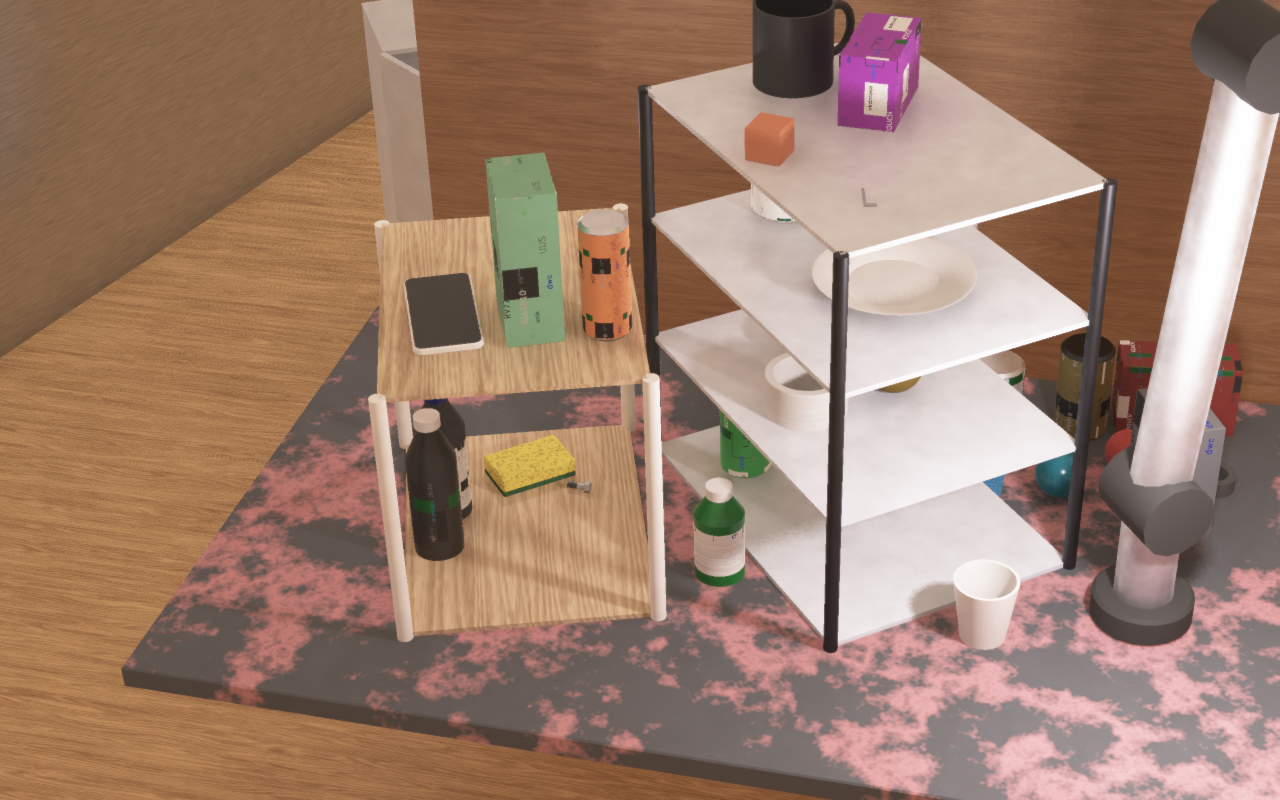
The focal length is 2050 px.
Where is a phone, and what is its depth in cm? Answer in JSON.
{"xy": [443, 314], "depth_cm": 221.9}
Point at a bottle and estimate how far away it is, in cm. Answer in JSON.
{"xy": [719, 536], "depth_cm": 229.0}
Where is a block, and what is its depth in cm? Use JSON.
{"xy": [769, 139], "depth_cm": 210.9}
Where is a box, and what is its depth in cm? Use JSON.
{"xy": [526, 249], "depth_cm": 211.2}
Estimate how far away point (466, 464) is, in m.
2.414
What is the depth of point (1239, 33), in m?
1.883
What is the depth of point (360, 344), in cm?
279.1
